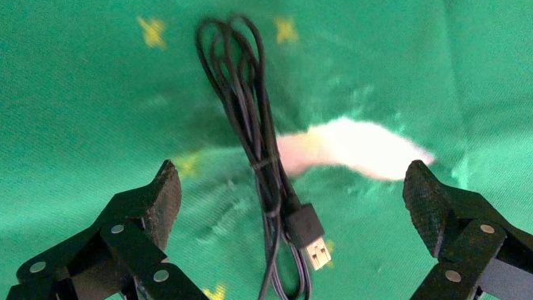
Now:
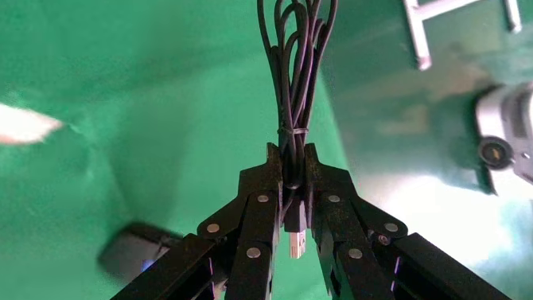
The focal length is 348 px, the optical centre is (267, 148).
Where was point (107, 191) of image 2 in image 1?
hidden
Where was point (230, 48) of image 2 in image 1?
out of view
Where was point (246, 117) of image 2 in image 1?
out of view
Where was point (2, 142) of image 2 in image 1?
[370, 175]
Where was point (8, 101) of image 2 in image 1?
[388, 123]
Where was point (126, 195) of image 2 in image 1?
hidden
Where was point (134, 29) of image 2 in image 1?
out of view
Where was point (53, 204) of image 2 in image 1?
[402, 266]
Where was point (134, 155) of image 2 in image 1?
hidden
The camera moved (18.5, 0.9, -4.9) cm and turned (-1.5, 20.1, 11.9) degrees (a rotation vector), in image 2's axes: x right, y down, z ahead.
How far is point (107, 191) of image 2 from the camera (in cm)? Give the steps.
In image 1: hidden, so can't triangulate
Depth by eye ≈ 28.9 cm
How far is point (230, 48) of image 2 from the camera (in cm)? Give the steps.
In image 1: out of view, so can't triangulate
Depth by eye ≈ 34.3 cm
